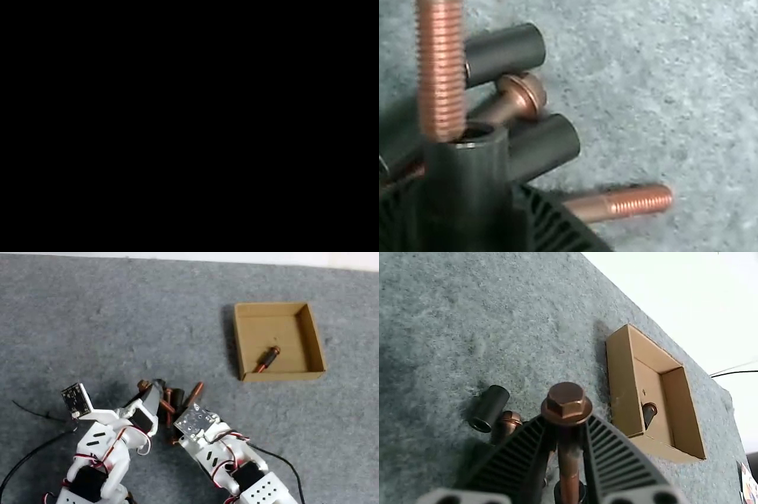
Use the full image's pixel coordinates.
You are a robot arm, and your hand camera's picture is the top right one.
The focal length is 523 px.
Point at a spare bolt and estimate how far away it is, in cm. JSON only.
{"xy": [618, 204], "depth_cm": 17.6}
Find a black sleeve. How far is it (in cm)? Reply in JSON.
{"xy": [464, 193], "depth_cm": 11.3}
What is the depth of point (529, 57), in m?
0.192
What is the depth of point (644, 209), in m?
0.179
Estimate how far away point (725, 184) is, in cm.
19.9
